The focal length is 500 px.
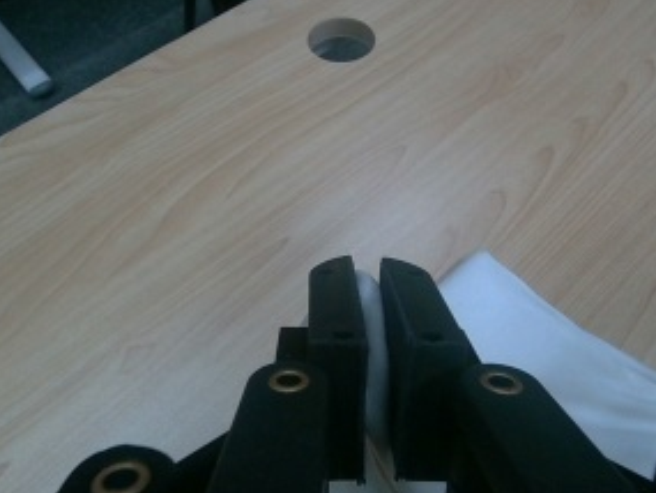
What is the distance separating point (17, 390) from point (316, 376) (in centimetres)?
23.9

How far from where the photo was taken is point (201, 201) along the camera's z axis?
0.986 feet

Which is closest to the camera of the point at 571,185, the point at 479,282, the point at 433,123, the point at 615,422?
the point at 615,422

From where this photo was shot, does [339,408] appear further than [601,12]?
No

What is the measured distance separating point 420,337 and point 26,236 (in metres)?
0.288

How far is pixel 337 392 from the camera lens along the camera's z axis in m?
0.078

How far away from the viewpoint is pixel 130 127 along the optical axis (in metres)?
0.331

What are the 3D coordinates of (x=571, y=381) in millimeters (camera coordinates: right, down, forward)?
(113, 63, 233)

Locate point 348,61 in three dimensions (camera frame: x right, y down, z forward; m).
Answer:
(0.015, -0.134, 0.365)

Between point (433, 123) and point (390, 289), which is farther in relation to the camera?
point (433, 123)

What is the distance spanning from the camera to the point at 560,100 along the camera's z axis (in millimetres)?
339

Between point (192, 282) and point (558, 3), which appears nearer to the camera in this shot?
point (192, 282)

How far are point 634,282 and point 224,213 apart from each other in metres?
0.231

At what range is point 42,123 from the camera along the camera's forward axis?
33.4 centimetres

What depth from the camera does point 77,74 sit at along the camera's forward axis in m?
1.367

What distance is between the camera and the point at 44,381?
246 millimetres

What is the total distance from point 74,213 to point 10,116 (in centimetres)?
124.8

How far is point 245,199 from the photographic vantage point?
0.987 feet

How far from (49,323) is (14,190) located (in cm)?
10.0

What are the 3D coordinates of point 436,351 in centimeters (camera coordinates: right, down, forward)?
(1.6, 1.6, 7.5)

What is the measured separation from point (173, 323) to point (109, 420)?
5.6 cm

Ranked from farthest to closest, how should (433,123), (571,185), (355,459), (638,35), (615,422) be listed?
(638,35)
(433,123)
(571,185)
(615,422)
(355,459)

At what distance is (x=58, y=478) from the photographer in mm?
223
